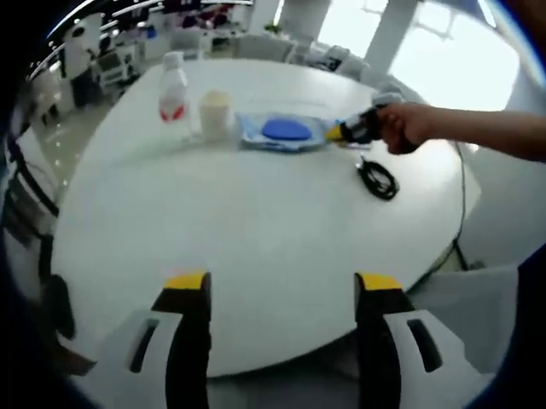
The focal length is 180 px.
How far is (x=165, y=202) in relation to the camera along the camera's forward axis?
0.739ft

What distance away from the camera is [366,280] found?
92 mm

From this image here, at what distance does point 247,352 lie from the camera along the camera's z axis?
5.75 inches

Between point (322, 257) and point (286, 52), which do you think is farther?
point (286, 52)

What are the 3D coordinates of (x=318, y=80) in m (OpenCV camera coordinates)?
(0.194, -0.600, 0.753)

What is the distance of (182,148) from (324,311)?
0.346m

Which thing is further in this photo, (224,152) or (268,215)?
(224,152)

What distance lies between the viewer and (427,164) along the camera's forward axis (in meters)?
0.539

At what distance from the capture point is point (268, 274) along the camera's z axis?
8.15 inches

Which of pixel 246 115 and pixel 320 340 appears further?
pixel 246 115

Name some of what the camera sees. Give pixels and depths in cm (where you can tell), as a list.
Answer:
- white cup (215, 111): 26.1 cm
- clear bottle (173, 89)
- coiled black cable (378, 179)
- round table (256, 221): 24.5 cm

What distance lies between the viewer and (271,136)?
33.8 cm

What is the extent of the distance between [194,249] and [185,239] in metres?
0.017

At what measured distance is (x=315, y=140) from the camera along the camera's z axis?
368mm

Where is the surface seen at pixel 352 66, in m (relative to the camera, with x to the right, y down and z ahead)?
(0.911, -1.667, 1.679)

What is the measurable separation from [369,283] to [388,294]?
0.015 m

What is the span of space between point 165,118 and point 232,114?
186 mm

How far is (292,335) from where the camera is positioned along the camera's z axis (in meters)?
0.168
